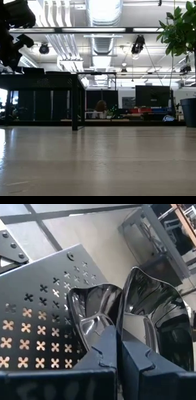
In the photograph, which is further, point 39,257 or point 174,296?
point 39,257

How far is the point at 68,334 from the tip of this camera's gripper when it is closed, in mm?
48

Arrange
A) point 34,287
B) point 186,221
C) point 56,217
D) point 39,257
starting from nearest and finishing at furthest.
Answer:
1. point 34,287
2. point 39,257
3. point 56,217
4. point 186,221

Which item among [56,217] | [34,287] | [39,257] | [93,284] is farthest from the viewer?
[56,217]

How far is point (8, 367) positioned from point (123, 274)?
2250 mm

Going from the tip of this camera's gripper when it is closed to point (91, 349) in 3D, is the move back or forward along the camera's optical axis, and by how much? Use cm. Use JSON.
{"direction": "back", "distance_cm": 3.4}

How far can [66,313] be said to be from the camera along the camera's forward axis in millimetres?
147

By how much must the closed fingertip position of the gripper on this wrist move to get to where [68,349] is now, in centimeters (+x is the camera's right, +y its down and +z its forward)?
(-3.5, 1.6, 2.6)

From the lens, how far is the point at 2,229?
31.5 cm

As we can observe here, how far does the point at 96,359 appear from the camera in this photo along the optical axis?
6.6 cm

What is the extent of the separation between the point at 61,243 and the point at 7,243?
1.500 m

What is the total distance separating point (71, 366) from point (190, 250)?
9.224 ft

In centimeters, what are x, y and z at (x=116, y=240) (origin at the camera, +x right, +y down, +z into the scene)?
(26.8, -87.1, 250.7)

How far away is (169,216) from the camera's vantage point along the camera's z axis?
2425mm

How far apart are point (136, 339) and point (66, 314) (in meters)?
0.076

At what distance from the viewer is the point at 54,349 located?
0.417 ft

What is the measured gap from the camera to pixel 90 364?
0.205 feet

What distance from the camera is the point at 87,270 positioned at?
188 millimetres

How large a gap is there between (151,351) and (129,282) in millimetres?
69

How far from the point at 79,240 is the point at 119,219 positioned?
4.314 feet

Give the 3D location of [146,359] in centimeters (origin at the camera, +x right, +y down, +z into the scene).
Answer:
(1.8, 2.2, 6.6)

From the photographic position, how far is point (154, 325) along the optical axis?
0.478 feet

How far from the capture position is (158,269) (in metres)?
2.389

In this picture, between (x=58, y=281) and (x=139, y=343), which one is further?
(x=58, y=281)

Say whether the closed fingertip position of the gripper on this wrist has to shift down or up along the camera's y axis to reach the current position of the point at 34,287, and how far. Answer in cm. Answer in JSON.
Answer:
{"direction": "up", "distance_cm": 3.1}

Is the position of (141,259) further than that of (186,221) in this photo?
Yes

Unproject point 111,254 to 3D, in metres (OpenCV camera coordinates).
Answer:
(0.172, -0.603, 2.263)
